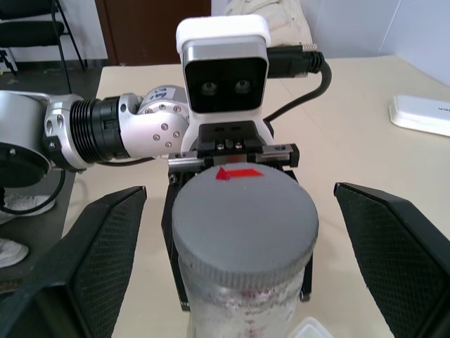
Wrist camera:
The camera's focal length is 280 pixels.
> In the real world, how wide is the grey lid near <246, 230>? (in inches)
about 1.8 in
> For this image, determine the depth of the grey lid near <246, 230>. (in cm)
about 8.2 cm
